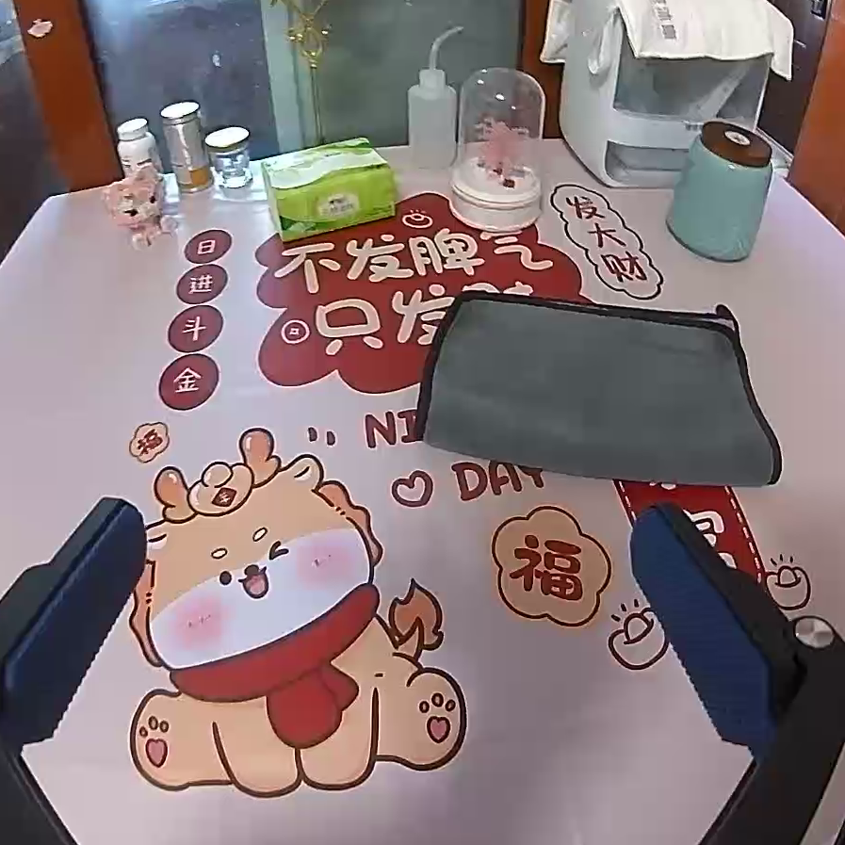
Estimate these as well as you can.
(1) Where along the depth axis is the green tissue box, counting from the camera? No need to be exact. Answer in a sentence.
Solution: The green tissue box lies at roughly 60 cm from the camera.
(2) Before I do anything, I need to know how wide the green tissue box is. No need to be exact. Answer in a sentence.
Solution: Measured across, the green tissue box comes to 14 cm.
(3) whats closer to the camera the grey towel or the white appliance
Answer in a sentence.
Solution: Of the grey towel and the white appliance, the lower depth value goes to the grey towel.
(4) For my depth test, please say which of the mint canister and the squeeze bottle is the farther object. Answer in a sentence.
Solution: Between the mint canister and the squeeze bottle, the greater distance from the camera belongs to the squeeze bottle.
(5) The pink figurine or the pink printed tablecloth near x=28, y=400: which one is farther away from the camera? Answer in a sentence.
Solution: Checking the pink figurine against the pink printed tablecloth, the farther from the camera turns out to be the pink figurine.
